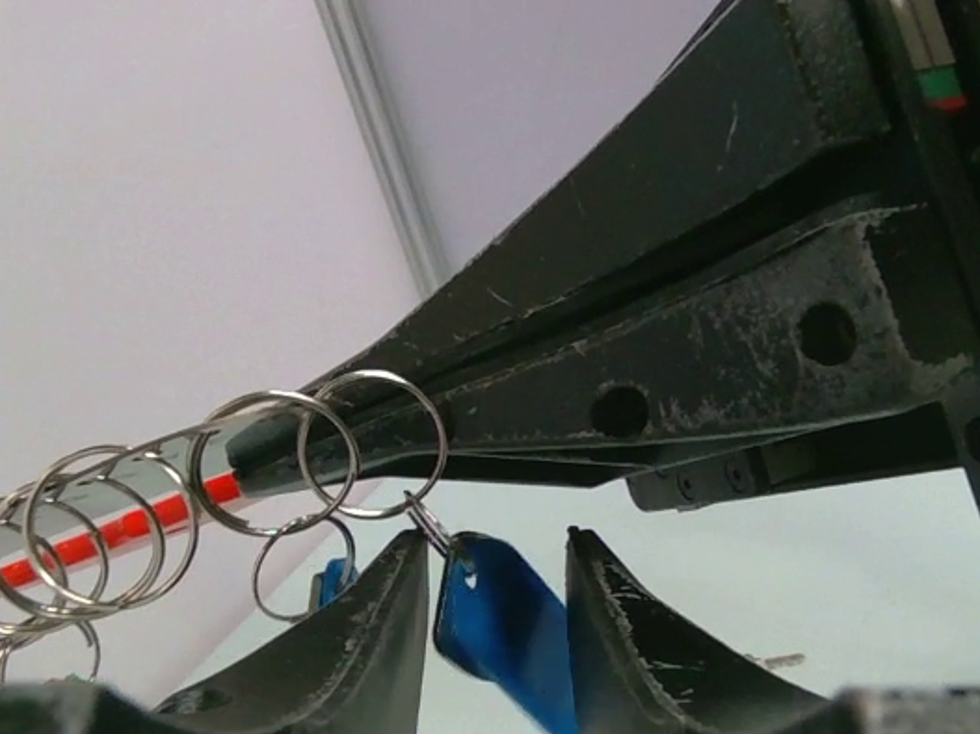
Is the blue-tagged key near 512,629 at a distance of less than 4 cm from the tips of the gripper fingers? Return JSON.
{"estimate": true}
